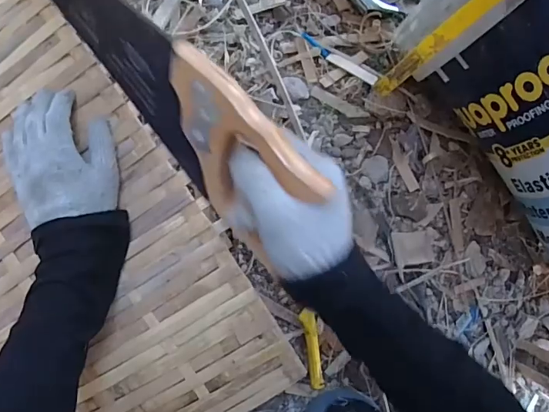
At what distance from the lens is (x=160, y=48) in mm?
390

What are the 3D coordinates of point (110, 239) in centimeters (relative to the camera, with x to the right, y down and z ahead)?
(-15.9, 3.2, 44.1)

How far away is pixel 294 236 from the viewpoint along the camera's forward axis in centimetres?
34.7

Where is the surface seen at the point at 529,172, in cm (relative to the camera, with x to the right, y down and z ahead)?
(26.7, -3.9, 43.7)

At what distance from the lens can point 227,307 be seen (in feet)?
1.600

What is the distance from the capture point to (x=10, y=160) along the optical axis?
440 millimetres

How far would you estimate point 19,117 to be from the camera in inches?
17.38

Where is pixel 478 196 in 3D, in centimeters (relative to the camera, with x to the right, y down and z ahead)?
(27.9, -1.8, 59.8)

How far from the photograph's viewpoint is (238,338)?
488 mm

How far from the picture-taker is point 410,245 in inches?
22.07

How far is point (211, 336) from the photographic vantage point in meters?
0.486

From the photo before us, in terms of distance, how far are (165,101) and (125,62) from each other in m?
0.071

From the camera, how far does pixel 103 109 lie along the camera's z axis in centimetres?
47.2

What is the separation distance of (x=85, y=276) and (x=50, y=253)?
4.8 cm

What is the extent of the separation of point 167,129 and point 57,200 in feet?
0.413

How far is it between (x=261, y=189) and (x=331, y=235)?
6.2cm

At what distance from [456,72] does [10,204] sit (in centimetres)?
48.9
